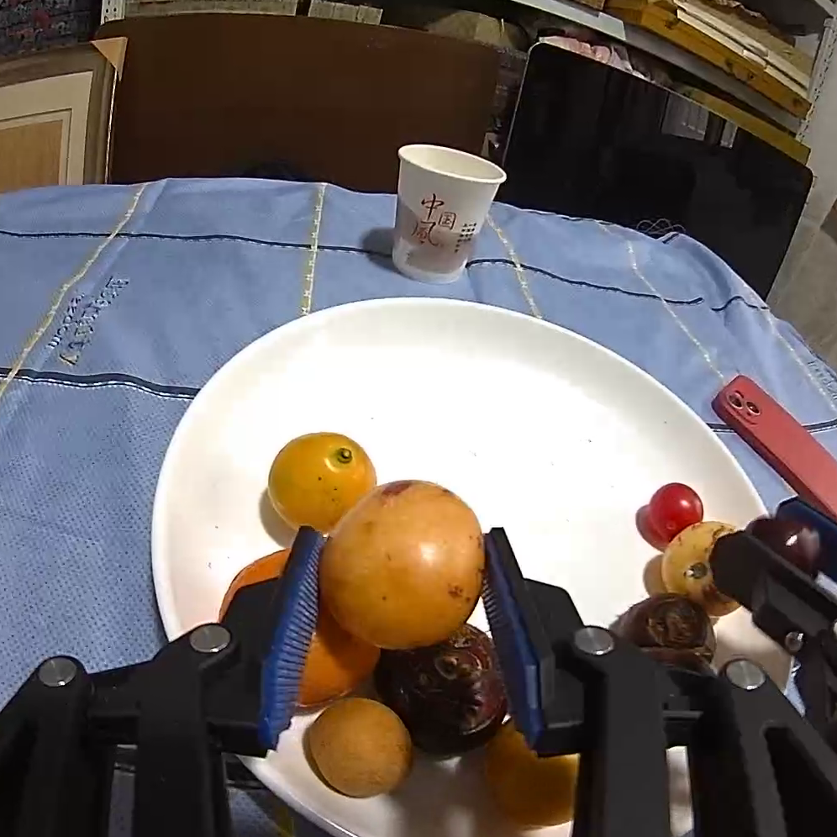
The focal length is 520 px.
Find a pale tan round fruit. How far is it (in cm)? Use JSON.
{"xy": [400, 565], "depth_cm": 10.2}
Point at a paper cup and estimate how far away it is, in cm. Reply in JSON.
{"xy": [447, 190], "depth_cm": 29.7}
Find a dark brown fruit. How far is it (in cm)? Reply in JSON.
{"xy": [447, 691], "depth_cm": 12.7}
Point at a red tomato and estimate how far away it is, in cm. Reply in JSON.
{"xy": [676, 508], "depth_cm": 20.0}
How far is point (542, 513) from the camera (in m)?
0.21
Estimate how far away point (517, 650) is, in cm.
8.0
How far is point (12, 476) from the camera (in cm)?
17.4
